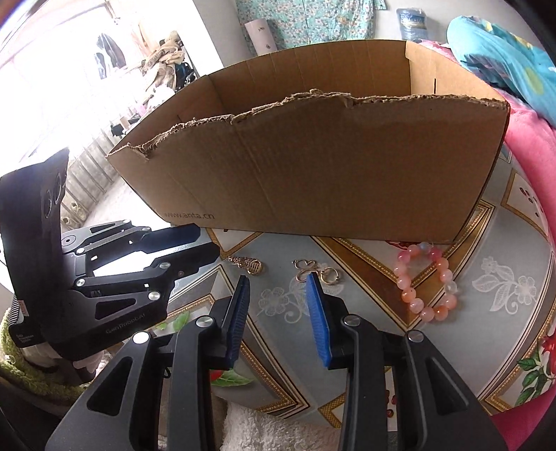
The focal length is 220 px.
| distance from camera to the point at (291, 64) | 237 mm |
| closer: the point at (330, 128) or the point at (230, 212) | the point at (330, 128) |
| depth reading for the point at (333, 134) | 90 mm |
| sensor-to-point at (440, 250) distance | 121 mm |
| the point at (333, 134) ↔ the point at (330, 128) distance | 3 mm |
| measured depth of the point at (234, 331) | 78 mm |
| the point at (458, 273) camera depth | 110 mm |
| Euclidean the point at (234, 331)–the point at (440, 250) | 142 mm |
